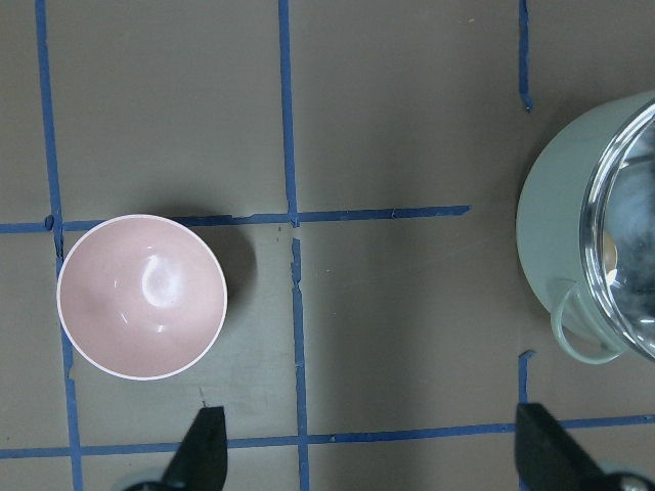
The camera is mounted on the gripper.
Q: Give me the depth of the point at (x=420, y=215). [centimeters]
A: 49.1 cm
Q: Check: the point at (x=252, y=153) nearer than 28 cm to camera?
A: no
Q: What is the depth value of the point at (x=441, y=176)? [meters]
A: 0.489 m
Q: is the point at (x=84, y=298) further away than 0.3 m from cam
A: yes
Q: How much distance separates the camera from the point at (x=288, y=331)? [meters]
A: 0.494 m
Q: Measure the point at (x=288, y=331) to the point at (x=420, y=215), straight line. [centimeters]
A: 18.3 cm
